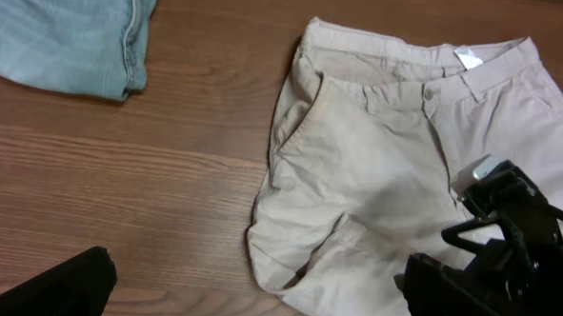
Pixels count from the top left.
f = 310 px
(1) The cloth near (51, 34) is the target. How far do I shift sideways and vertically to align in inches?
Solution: left: 10.0, then up: 1.5
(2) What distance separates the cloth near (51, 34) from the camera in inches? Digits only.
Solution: 14.7
